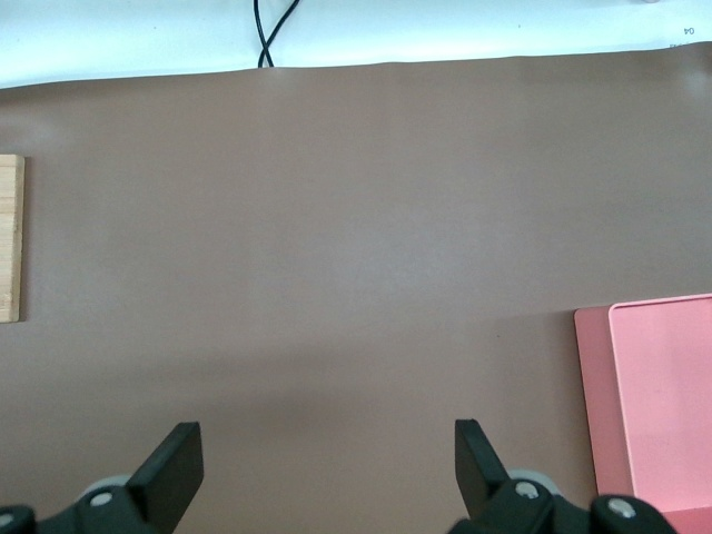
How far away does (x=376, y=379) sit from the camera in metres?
0.62

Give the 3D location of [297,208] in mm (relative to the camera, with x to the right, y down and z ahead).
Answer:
(-90, -89, 635)

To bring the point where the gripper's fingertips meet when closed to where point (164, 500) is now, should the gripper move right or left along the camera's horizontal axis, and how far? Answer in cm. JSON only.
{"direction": "left", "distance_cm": 4.4}

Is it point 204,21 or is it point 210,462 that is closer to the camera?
point 210,462

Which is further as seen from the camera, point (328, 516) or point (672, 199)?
point (672, 199)

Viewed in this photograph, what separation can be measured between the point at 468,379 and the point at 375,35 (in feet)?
1.77

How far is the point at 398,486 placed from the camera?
0.60 m

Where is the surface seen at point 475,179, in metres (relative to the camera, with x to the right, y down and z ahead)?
(0.176, -0.134, 0.646)

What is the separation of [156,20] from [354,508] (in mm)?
782

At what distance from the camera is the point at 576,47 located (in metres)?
0.67

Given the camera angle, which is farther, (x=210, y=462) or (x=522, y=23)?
(x=522, y=23)

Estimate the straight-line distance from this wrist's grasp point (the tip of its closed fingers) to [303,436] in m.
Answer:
0.48

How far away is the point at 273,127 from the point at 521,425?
1.869 feet

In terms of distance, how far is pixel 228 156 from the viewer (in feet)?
2.10

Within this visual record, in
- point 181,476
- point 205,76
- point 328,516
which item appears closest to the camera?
point 181,476

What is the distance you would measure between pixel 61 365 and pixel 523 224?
0.70 m

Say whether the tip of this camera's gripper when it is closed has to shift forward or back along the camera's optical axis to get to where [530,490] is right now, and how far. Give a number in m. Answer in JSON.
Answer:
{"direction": "back", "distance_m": 0.062}

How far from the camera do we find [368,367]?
0.62 meters

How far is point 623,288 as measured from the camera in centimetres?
63.9

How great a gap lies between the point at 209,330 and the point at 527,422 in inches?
18.77

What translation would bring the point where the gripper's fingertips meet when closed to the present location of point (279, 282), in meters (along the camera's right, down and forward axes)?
(-0.104, -0.041, 0.462)

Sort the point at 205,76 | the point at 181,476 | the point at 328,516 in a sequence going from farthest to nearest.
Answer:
1. the point at 205,76
2. the point at 328,516
3. the point at 181,476

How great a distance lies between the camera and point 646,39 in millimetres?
672

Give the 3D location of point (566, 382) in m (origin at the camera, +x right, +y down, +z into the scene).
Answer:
(0.304, 0.166, 0.625)

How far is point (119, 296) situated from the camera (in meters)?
0.62

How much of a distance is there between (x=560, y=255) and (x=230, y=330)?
497 mm

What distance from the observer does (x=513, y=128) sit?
655mm
